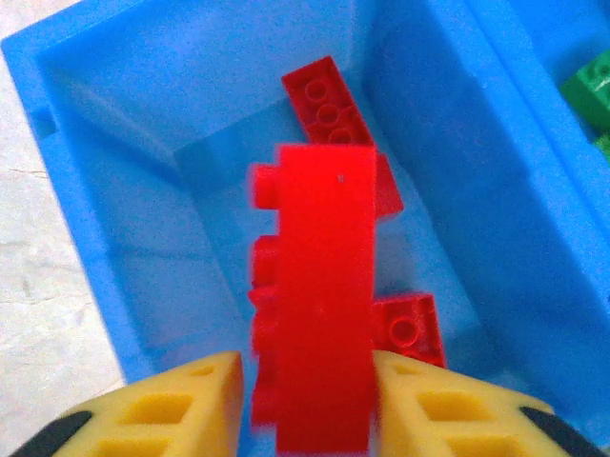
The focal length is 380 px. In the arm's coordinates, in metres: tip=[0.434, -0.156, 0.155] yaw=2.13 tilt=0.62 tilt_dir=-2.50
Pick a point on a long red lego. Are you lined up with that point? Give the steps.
Long red lego: at (319, 287)
Spot straight below the gripper: (302, 371)
Offset right in the picture ~ 0.005 m
Offset up in the picture ~ 0.021 m
Picture right, in the arm's axes = (cos(yaw), sin(yaw)) = (cos(2.13), sin(2.13)) = (-0.531, 0.848)
Picture up, in the arm's axes = (-sin(yaw), cos(yaw)) = (-0.848, -0.531)
Move = offset right * picture right + offset up * picture up = 0.005 * (-0.531, 0.848) + 0.021 * (-0.848, -0.531) = (-0.020, -0.007) m
Target = tip + move = (0.434, -0.156) + (-0.020, -0.007) = (0.414, -0.163) m
Length of the move = sqrt((-0.020)**2 + (-0.007)**2) = 0.021 m
Lined up (within 0.02 m)? 0.021 >= 0.02, so no
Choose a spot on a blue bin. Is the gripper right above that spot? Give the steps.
Blue bin: at (94, 238)
Spot straight below the gripper: (302, 371)
Offset right in the picture ~ -0.070 m
Offset up in the picture ~ 0.038 m
Picture right, in the arm's axes = (cos(yaw), sin(yaw)) = (cos(2.13), sin(2.13)) = (-0.531, 0.848)
Picture up, in the arm's axes = (-sin(yaw), cos(yaw)) = (-0.848, -0.531)
Move = offset right * picture right + offset up * picture up = -0.070 * (-0.531, 0.848) + 0.038 * (-0.848, -0.531) = (0.005, -0.080) m
Target = tip + move = (0.434, -0.156) + (0.005, -0.080) = (0.439, -0.236) m
Length of the move = sqrt(0.005**2 + (-0.080)**2) = 0.080 m
Lined up (within 0.02 m)? 0.080 >= 0.02, so no
